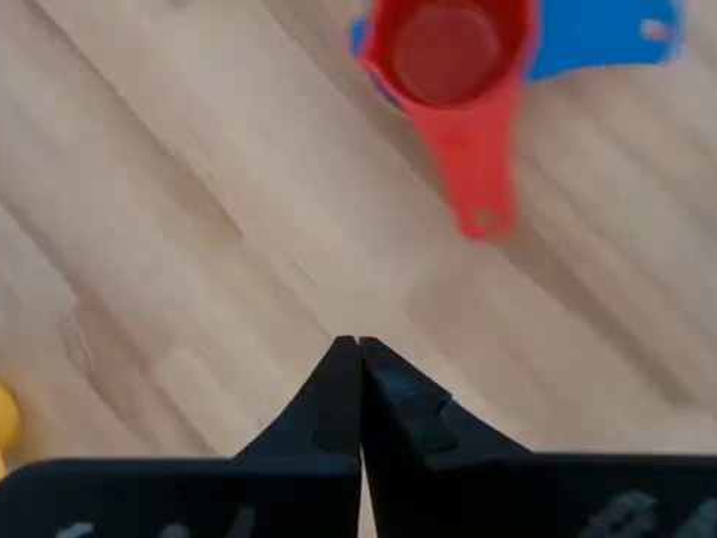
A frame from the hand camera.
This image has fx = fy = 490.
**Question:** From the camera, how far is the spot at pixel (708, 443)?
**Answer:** 29.0 centimeters

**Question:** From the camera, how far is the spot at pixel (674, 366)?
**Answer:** 28.7 centimeters

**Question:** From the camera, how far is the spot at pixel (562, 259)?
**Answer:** 29.0 centimeters

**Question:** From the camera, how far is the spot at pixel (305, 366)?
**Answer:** 32.9 centimeters

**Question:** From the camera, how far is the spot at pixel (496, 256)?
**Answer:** 29.6 centimeters

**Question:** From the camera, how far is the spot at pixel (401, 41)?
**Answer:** 27.9 centimeters

